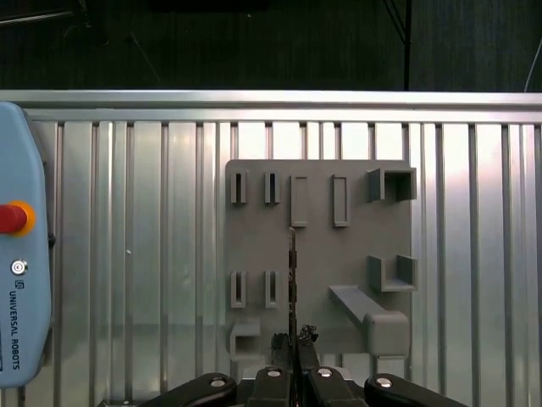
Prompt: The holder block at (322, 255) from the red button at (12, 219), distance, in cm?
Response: Between the holder block at (322, 255) and the red button at (12, 219), the distance is 31.4 centimeters.

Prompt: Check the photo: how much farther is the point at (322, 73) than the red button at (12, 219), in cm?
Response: Relative to the camera, the point at (322, 73) is deeper than the red button at (12, 219) by 87.5 centimeters.

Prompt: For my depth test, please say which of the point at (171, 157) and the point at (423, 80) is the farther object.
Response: Between the point at (171, 157) and the point at (423, 80), the more distant from the lens is the point at (423, 80).

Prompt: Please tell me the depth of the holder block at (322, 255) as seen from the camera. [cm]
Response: The image puts the holder block at (322, 255) at a depth of 37.3 centimeters.

